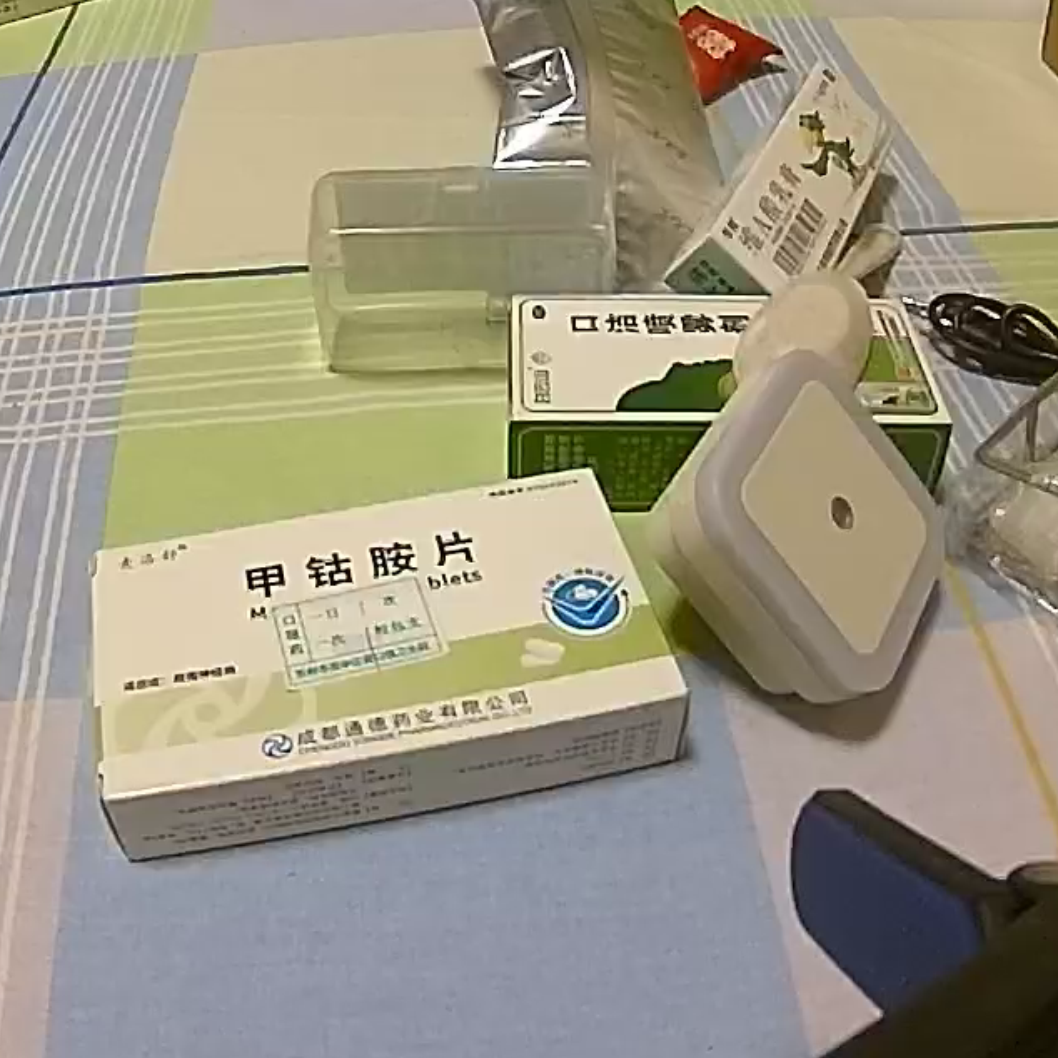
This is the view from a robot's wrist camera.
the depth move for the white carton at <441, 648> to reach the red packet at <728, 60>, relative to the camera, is farther
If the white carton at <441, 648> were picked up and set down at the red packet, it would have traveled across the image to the right.
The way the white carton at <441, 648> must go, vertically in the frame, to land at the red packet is up.
